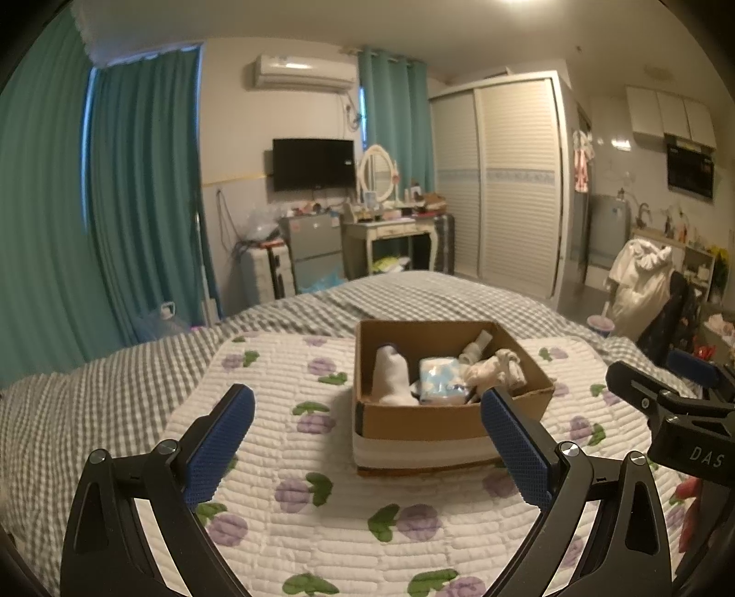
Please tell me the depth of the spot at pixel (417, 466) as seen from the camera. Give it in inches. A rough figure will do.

10 inches

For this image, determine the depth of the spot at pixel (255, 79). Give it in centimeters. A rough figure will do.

155 centimeters

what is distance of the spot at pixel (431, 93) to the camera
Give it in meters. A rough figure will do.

2.35 meters

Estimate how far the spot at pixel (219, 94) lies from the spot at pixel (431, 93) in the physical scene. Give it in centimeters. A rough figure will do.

213 centimeters

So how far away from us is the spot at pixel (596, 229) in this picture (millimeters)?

2290 millimeters

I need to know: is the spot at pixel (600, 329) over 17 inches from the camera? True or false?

true

